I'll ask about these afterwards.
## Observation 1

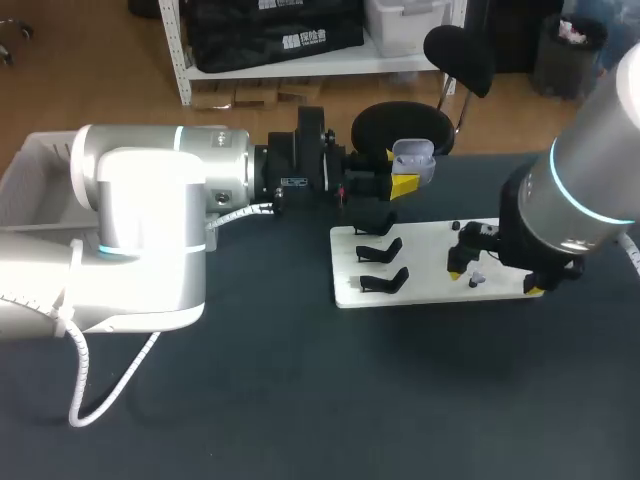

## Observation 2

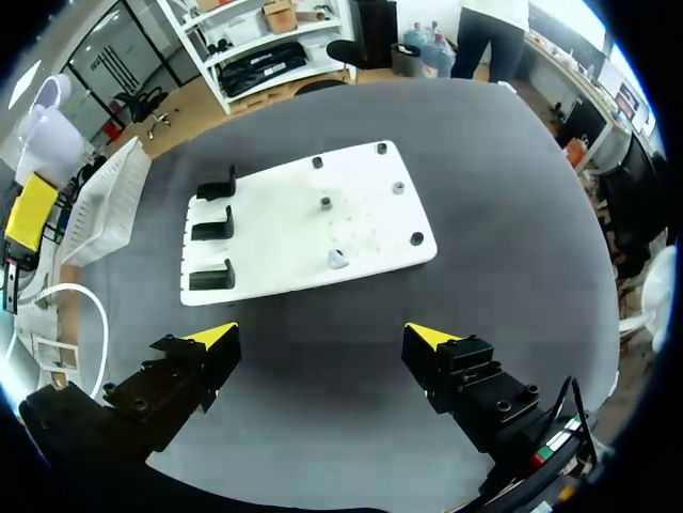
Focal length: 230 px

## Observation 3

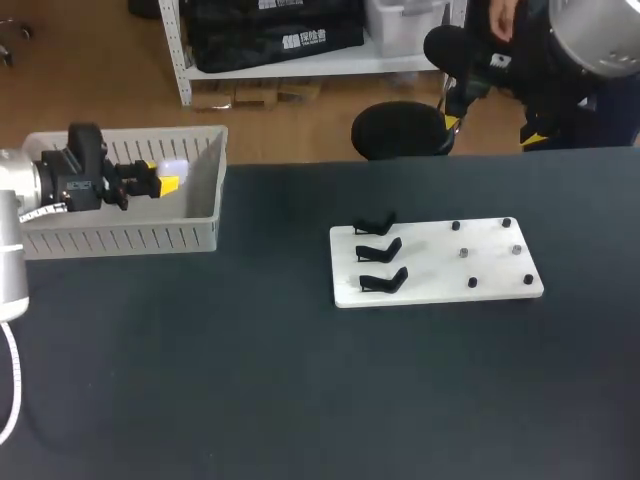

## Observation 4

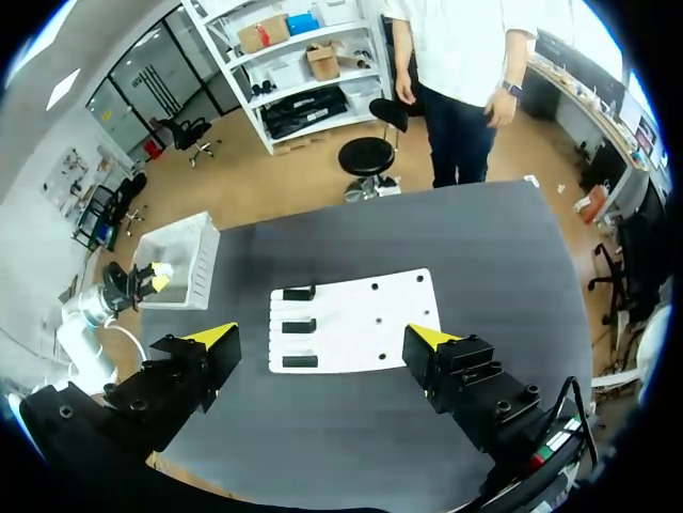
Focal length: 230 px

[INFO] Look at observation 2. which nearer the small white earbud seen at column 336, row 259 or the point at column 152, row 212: the small white earbud seen at column 336, row 259
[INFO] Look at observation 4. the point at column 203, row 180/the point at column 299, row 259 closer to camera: the point at column 299, row 259
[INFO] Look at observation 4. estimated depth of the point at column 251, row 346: 40 centimetres
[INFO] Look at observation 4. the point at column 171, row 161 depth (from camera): 286 centimetres
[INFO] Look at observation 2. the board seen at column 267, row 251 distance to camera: 24 centimetres
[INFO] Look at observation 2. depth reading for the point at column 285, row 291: 22 centimetres
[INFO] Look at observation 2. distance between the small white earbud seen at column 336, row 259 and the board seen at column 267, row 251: 8 centimetres
